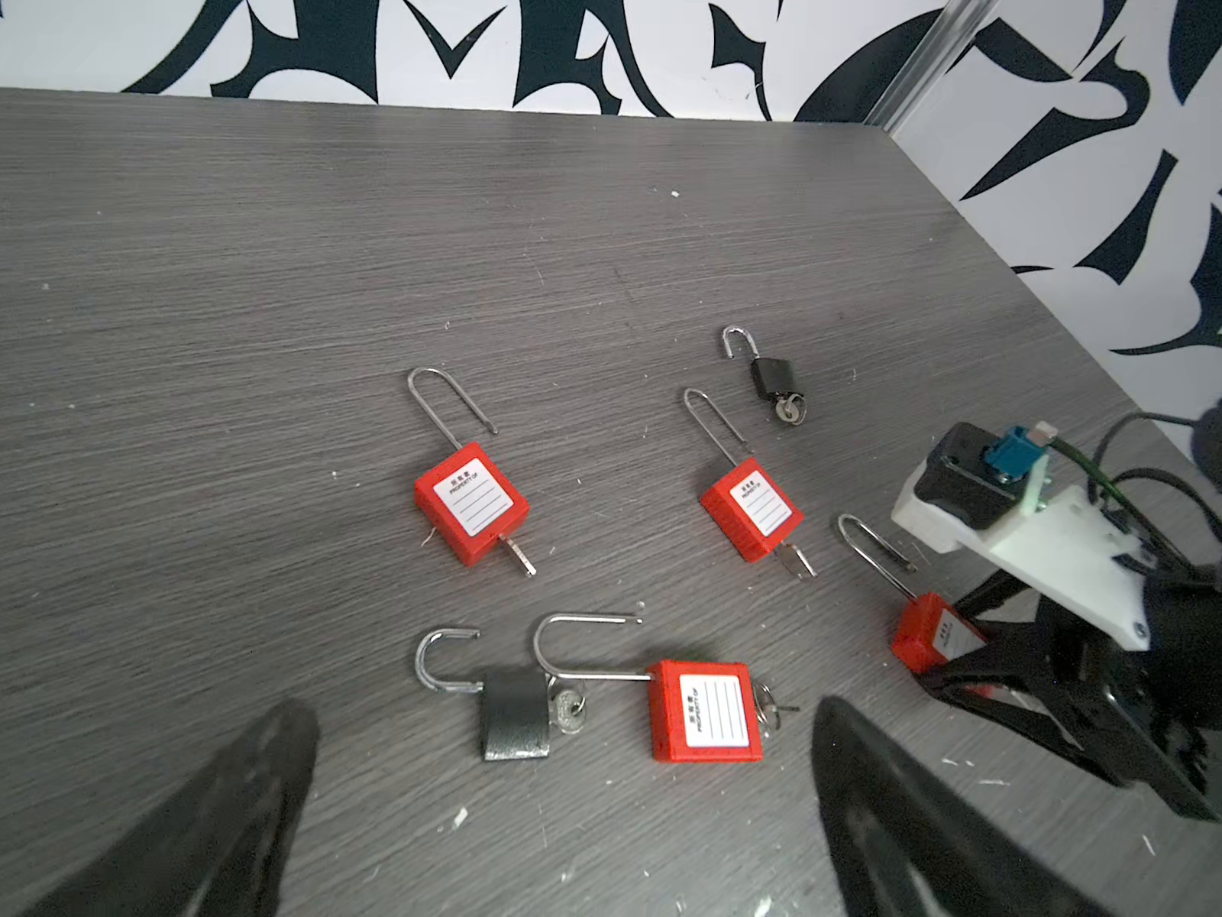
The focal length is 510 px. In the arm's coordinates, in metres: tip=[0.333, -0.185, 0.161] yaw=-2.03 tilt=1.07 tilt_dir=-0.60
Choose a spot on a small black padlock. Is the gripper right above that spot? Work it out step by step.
Small black padlock: pixel (515, 715)
Spot straight below the gripper: (461, 772)
Offset right in the picture ~ 0.020 m
Offset up in the picture ~ 0.019 m
Picture right, in the arm's axes = (cos(yaw), sin(yaw)) = (cos(-2.03), sin(-2.03)) = (-0.443, -0.896)
Picture up, in the arm's axes = (-sin(yaw), cos(yaw)) = (0.896, -0.443)
Move = offset right * picture right + offset up * picture up = 0.020 * (-0.443, -0.896) + 0.019 * (0.896, -0.443) = (0.008, -0.026) m
Goal = tip + move = (0.333, -0.185) + (0.008, -0.026) = (0.341, -0.211) m
Length of the move = sqrt(0.008**2 + (-0.026)**2) = 0.027 m
Lined up (within 0.02 m)? 0.027 >= 0.02, so no
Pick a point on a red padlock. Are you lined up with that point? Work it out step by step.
Red padlock: pixel (703, 711)
Spot straight below the gripper: (461, 772)
Offset right in the picture ~ 0.105 m
Offset up in the picture ~ 0.022 m
Picture right, in the arm's axes = (cos(yaw), sin(yaw)) = (cos(-2.03), sin(-2.03)) = (-0.443, -0.896)
Picture up, in the arm's axes = (-sin(yaw), cos(yaw)) = (0.896, -0.443)
Move = offset right * picture right + offset up * picture up = 0.105 * (-0.443, -0.896) + 0.022 * (0.896, -0.443) = (-0.027, -0.104) m
Goal = tip + move = (0.333, -0.185) + (-0.027, -0.104) = (0.306, -0.289) m
Length of the move = sqrt((-0.027)**2 + (-0.104)**2) = 0.107 m
Lined up (within 0.02 m)? 0.107 >= 0.02, so no
